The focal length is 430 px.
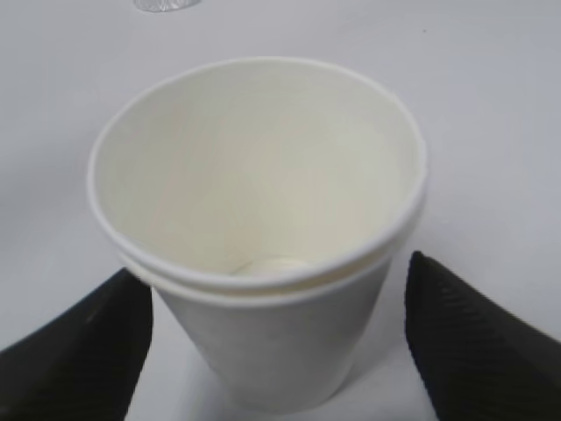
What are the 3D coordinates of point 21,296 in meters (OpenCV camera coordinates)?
(-0.106, 0.042, 0.177)

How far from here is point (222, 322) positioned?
0.085 meters

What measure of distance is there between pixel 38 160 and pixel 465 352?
236 mm

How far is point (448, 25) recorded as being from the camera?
0.315m

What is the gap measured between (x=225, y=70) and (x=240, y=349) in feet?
0.230

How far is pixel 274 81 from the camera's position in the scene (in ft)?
0.382

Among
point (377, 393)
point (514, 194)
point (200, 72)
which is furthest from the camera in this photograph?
point (514, 194)

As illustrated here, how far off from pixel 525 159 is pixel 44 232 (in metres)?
0.230

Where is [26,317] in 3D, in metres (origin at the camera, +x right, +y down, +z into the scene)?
(-0.100, 0.048, 0.169)

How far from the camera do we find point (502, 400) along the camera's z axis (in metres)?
0.074

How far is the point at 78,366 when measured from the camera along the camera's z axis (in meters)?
0.076

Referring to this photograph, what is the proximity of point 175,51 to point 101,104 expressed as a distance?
0.075 m

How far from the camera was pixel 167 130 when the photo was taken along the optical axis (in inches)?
4.39

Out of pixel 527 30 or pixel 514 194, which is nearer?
pixel 514 194

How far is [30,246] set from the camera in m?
0.196

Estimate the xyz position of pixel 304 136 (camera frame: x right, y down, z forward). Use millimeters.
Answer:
(6, -17, 123)

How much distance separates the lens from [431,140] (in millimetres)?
225

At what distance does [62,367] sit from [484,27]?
1.090 feet

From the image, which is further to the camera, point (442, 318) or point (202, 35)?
point (202, 35)

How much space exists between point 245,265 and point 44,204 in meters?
0.123

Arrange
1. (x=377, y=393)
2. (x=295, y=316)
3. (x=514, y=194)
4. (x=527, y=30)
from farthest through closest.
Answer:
1. (x=527, y=30)
2. (x=514, y=194)
3. (x=377, y=393)
4. (x=295, y=316)

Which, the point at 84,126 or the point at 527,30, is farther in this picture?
the point at 527,30

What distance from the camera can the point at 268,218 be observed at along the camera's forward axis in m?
0.143
